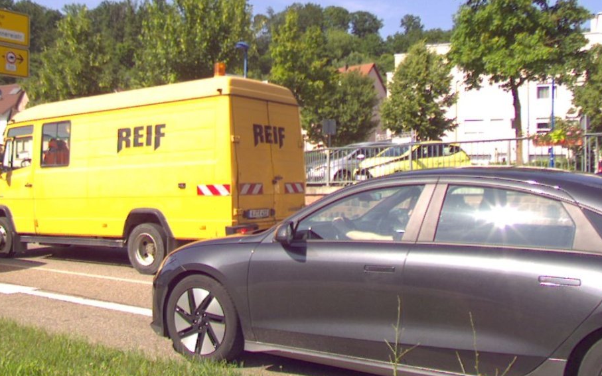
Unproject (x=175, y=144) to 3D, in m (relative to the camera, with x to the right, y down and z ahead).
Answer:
(-1.80, -0.60, 9.25)

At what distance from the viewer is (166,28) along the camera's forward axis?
22.3 metres

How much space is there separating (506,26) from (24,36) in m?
13.7

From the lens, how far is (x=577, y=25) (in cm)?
1822

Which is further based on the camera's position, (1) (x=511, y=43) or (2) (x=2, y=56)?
(2) (x=2, y=56)

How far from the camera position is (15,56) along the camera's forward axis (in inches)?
750

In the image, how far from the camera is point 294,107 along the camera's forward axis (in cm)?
1023

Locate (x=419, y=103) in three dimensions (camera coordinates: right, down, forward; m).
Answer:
(6.81, -4.88, 40.00)

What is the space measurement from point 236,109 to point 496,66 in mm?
9081

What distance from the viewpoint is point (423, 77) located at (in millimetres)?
39760

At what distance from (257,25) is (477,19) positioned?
27.9 ft

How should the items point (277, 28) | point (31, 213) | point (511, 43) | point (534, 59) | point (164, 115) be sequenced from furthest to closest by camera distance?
point (277, 28) > point (511, 43) > point (534, 59) > point (31, 213) > point (164, 115)

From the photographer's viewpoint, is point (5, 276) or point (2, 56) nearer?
point (5, 276)

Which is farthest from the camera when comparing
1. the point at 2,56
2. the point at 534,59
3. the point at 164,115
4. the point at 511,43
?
the point at 2,56

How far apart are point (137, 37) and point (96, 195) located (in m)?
12.8

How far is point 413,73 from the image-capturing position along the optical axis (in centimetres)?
3996

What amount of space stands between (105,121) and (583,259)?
7.91m

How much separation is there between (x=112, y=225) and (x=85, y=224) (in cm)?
60

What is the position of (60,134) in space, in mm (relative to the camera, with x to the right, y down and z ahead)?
(-4186, -900, 11061)

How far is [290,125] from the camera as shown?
10083 mm

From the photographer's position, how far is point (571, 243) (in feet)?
12.6

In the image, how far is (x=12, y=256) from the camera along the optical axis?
1131 cm

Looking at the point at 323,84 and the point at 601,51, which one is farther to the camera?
the point at 323,84
